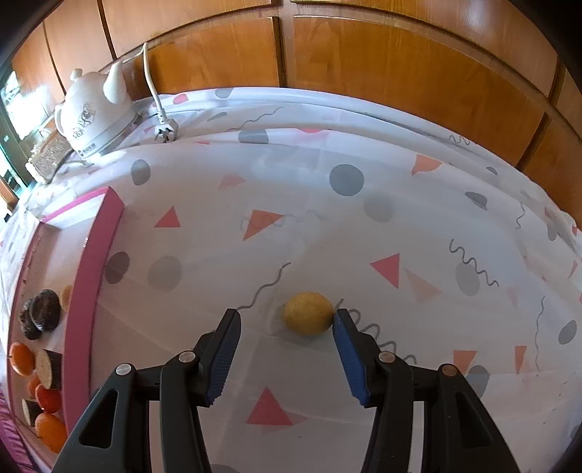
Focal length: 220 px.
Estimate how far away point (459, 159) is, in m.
0.20
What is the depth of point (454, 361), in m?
0.11
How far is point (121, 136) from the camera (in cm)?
28.1
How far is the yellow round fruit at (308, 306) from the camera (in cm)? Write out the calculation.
Real span ≈ 2.7 cm
Opposite edges: (302, 335), (312, 291)
Apparent span = √((312 − 302)² + (335 − 291)²) = 45 px
Distance = focal length × real span / apparent span = 220 × 2.7 / 45 = 13.2 cm
